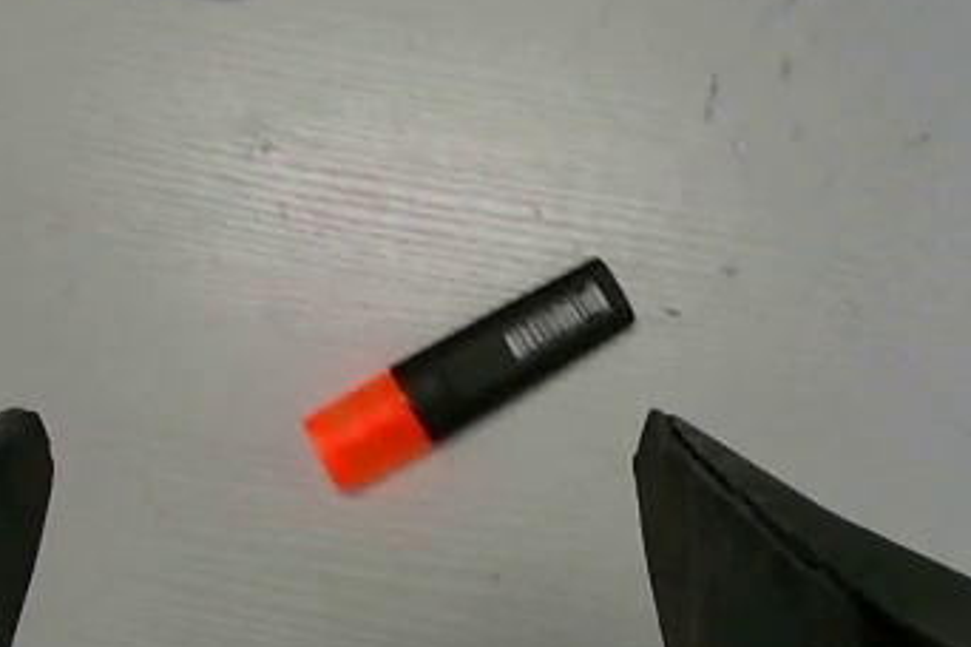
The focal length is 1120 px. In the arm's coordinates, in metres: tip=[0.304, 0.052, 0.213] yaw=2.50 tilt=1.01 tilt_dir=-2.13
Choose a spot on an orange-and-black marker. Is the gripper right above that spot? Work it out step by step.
Orange-and-black marker: pixel (390, 421)
Spot straight below the gripper: (450, 447)
Error right in the picture ≈ -0.017 m
Error up in the picture ≈ 0.007 m
Picture right, in the arm's axes = (cos(yaw), sin(yaw)) = (cos(2.50), sin(2.50)) = (-0.801, 0.598)
Picture up, in the arm's axes = (-sin(yaw), cos(yaw)) = (-0.598, -0.801)
Move = error right × picture right + error up × picture up = -0.017 × (-0.801, 0.598) + 0.007 × (-0.598, -0.801) = (0.009, -0.016) m
Target = tip + move = (0.304, 0.052) + (0.009, -0.016) = (0.313, 0.036) m
Distance to move = √(0.009² + (-0.016)²) = 0.018 m
Lined up (within 0.02 m)? 0.018 < 0.02, so yes
